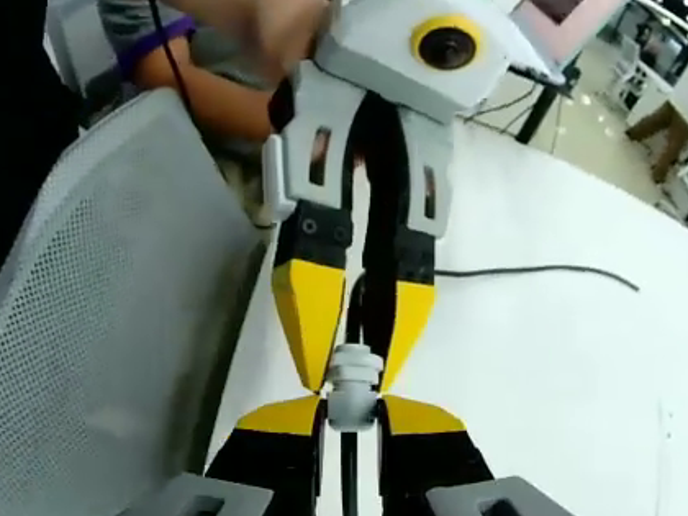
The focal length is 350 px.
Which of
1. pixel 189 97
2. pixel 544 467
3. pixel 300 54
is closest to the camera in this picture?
pixel 300 54

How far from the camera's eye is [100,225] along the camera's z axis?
20.2 cm

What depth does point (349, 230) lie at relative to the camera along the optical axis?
0.418 feet

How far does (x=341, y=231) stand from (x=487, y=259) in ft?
1.01

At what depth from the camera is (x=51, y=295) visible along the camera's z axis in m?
0.17

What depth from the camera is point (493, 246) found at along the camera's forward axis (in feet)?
1.30

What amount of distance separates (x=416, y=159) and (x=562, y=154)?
246.8 cm

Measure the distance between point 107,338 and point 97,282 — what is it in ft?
0.14

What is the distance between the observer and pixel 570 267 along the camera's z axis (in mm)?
407

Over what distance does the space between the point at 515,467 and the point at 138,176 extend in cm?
41.8

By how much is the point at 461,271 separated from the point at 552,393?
0.18m

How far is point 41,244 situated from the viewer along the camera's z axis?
159 millimetres

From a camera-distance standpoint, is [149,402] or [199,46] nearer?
[149,402]

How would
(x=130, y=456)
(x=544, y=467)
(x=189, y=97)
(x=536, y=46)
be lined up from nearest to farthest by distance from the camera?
(x=130, y=456), (x=544, y=467), (x=189, y=97), (x=536, y=46)

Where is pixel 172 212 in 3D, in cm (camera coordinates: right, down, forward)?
(-14.5, -3.7, 26.6)

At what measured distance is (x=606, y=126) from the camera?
8.351 ft

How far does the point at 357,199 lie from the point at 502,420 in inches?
11.21

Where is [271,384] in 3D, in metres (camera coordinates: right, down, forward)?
(-0.059, 0.105, 0.269)

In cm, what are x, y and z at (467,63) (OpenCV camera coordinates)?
(4.9, -7.4, 11.2)

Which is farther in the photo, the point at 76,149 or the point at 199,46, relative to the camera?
the point at 199,46

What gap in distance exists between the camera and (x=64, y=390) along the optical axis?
16.9 cm

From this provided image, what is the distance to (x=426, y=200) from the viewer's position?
0.502 ft

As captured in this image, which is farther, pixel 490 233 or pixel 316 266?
pixel 490 233
